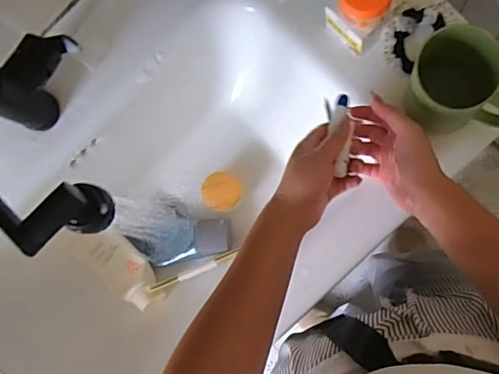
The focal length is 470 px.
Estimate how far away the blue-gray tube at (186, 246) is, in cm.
68.8
